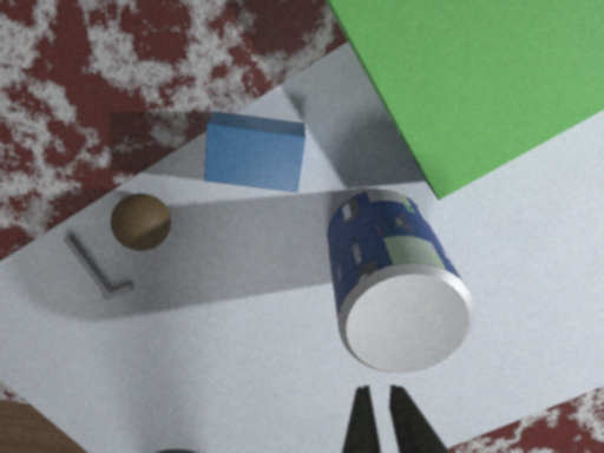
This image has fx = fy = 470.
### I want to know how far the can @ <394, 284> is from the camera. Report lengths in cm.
About 24.2cm.

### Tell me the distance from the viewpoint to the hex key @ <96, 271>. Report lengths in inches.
Roughly 14.0in from the viewpoint.

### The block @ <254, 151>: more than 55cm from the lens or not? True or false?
False

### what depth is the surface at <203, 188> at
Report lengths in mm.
335mm or so.

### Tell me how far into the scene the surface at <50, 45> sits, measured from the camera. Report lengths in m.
That's 0.291m.

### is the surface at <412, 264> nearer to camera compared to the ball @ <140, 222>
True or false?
True

